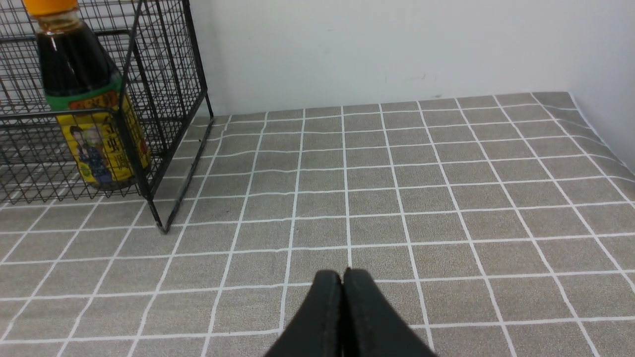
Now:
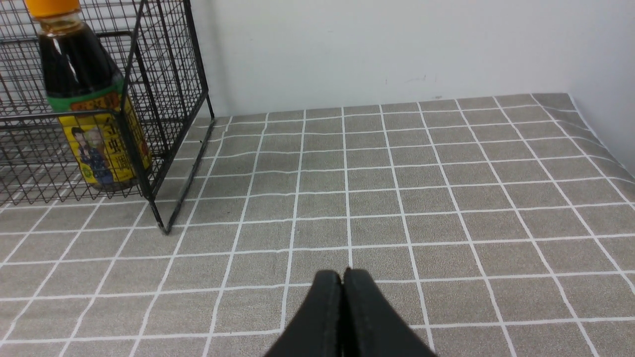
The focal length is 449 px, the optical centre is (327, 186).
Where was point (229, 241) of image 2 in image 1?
[228, 241]
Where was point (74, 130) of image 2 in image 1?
[72, 129]
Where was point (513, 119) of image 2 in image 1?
[513, 118]
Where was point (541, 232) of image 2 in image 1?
[542, 231]
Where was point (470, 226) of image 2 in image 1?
[469, 225]
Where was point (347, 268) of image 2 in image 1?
[347, 268]
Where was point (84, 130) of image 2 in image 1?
[82, 129]
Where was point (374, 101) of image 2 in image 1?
[374, 100]
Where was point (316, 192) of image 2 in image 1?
[315, 191]
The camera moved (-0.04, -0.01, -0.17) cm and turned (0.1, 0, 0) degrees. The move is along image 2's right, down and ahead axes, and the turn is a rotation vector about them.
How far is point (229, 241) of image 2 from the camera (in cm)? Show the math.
In image 1: (228, 241)
Lens distortion: small
Corrected for the turn = (228, 241) rotated by (-0.1, 0, 0) degrees = (228, 242)
Disparity in x = 228 - 229 = -1 px, too small to triangulate
Depth ≈ 38.3 cm
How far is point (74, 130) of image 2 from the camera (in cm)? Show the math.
In image 1: (72, 129)
Lens distortion: small
Corrected for the turn = (72, 129) rotated by (-0.1, 0, 0) degrees = (72, 130)
Disparity in x = 72 - 74 = -2 px, too small to triangulate
Depth ≈ 34.0 cm
